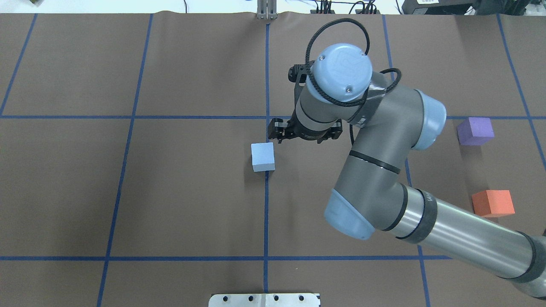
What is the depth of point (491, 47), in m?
0.995
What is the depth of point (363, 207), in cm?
40.2
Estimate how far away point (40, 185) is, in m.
0.818
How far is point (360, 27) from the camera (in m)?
1.005
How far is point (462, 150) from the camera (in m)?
0.865
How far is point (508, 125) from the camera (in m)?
0.899
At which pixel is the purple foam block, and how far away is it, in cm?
(477, 131), 82.3 cm
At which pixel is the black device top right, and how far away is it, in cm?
(410, 7), 115.0 cm
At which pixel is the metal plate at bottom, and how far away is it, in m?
(215, 299), 0.709 m
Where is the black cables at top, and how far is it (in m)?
(322, 7), 1.126 m
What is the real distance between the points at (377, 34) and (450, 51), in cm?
24.4
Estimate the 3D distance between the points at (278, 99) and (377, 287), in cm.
58.7
